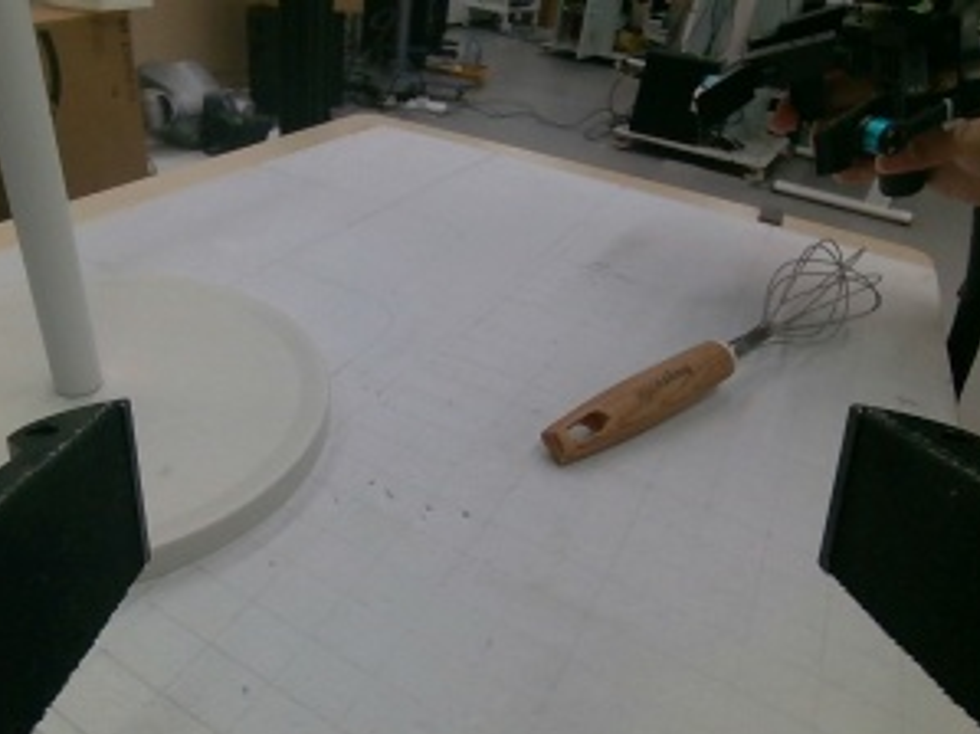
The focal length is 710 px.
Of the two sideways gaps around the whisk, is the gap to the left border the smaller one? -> no
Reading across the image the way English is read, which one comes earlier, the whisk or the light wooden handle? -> the light wooden handle
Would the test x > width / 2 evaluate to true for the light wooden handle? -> yes
